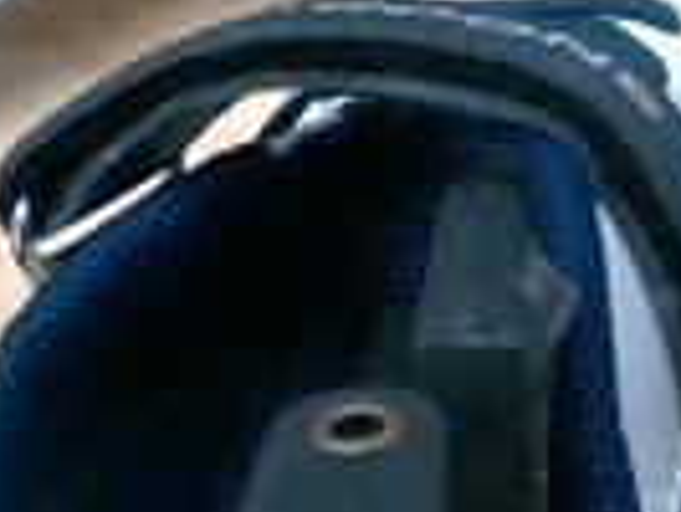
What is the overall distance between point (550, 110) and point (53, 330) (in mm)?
47

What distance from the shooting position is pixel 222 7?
1.130 ft

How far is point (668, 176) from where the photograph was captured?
0.087 meters

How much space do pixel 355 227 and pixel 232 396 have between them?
22 millimetres

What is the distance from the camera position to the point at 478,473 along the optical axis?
73 millimetres

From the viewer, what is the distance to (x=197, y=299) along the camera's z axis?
11.3 centimetres

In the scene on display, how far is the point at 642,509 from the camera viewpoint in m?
0.084

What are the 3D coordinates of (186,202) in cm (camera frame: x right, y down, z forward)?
(-1.3, -0.5, 10.4)

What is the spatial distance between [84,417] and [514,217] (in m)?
0.043

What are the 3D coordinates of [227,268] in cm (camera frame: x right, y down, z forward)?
(-1.0, 0.1, 11.5)

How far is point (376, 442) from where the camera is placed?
0.068 metres

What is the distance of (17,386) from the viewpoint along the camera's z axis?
10.3 centimetres

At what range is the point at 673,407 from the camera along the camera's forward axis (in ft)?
0.293

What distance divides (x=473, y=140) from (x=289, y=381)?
3.5 cm

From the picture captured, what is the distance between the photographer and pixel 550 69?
91 millimetres

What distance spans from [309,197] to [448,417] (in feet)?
0.164

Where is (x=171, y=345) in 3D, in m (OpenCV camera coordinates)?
(-0.015, 0.008, 0.113)

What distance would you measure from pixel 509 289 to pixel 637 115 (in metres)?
0.022
